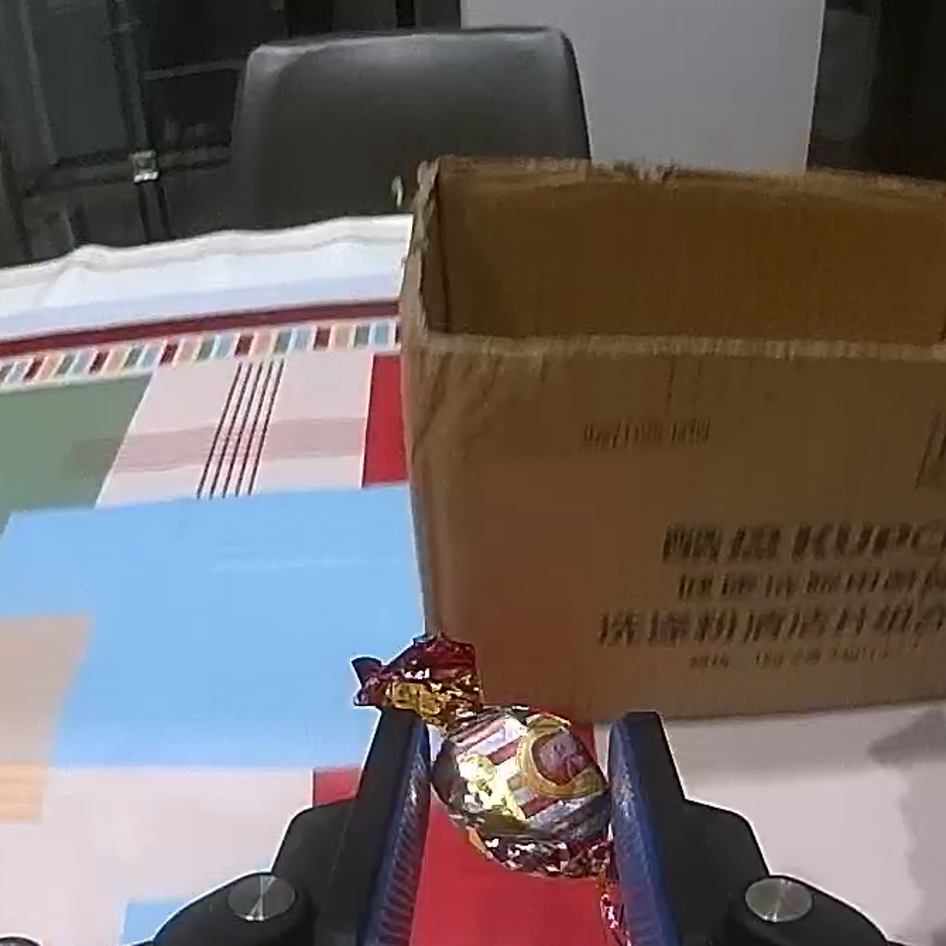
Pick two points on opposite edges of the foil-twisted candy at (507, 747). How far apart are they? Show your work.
Real span ≈ 2.0 cm
Endpoints: (443, 800), (550, 713)
Apparent span = √((550 − 443)² + (800 − 713)²) = 138 px
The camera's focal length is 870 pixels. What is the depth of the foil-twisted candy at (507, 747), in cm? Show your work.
Depth = focal length × real span ÷ apparent span = 870 × 2.0 ÷ 138 = 12.6 cm
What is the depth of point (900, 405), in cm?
20.5
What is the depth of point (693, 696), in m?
0.28
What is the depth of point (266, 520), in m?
0.38
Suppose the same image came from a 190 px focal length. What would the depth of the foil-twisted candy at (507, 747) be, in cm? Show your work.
Depth = focal length × real span ÷ apparent span = 190 × 2.0 ÷ 138 = 2.8 cm
